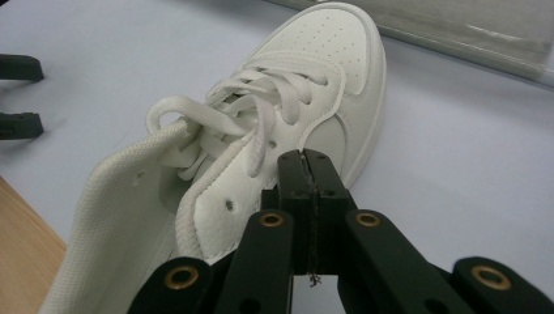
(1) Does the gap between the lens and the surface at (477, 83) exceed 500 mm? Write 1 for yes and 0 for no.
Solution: 0
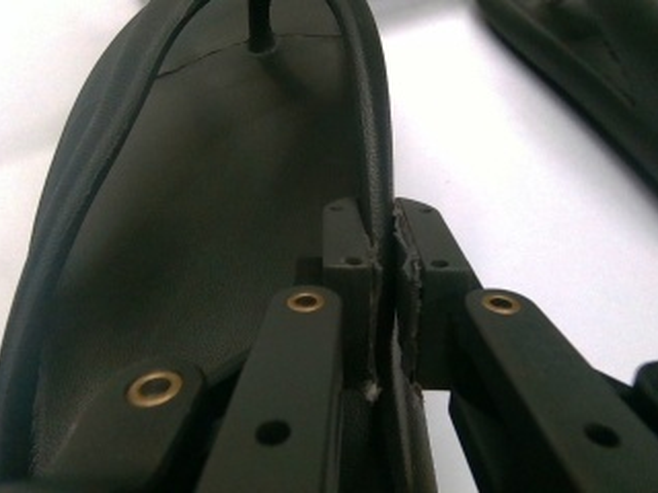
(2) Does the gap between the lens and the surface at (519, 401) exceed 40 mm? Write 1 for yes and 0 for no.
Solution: 1
